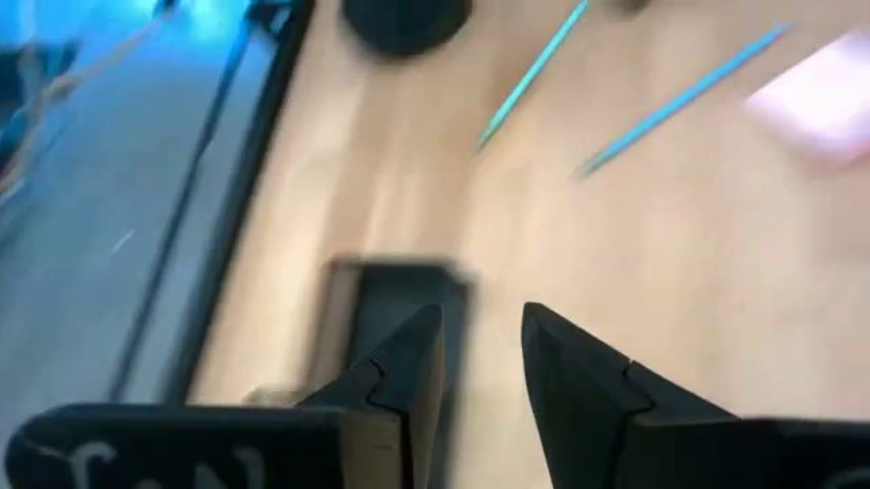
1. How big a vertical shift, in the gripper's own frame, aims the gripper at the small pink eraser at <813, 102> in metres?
0.048 up
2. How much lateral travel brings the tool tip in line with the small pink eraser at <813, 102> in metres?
0.251 to the right
